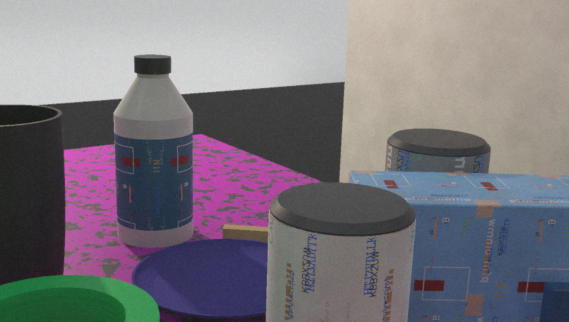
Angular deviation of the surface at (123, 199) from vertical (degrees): 0°
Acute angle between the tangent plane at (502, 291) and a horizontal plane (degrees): 90°
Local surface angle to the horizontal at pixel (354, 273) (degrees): 90°
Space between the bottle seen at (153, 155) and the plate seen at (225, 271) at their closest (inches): 0.8 inches
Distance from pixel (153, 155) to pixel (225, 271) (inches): 4.3 inches
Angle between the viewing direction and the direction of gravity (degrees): 75°
